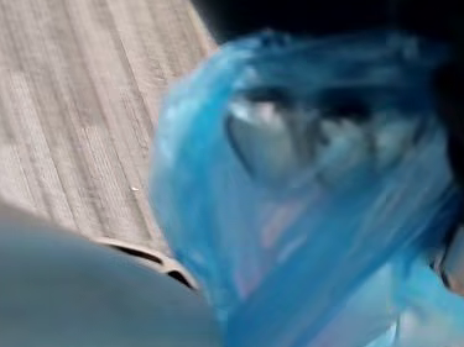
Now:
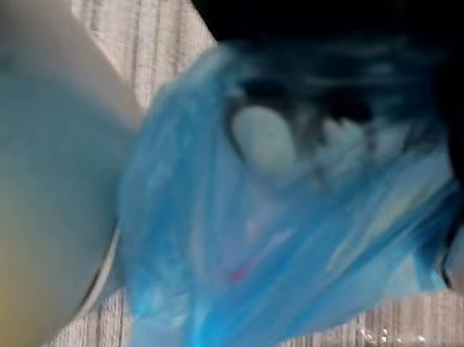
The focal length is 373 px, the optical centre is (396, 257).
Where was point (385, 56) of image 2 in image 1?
moved
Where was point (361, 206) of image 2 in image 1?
moved
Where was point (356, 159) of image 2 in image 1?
moved
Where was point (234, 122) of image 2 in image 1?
moved
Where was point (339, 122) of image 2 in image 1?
moved
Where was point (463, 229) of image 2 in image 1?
on the gripper
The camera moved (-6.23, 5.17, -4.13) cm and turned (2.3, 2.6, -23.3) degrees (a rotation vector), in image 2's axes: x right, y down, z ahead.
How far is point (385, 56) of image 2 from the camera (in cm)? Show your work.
Same point in image 1: it moved, so can't triangulate
Estimated depth ≈ 7.2 cm
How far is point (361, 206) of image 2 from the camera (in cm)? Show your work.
Same point in image 1: it moved, so can't triangulate
Estimated depth ≈ 8.9 cm
